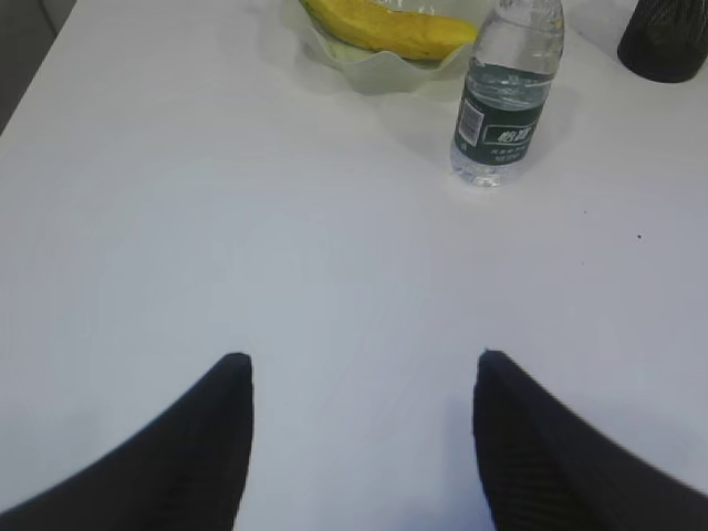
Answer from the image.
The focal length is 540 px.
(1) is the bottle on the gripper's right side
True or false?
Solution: true
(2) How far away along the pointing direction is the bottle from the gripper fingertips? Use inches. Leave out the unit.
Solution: 11.3
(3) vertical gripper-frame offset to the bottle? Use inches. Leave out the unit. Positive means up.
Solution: 1.4
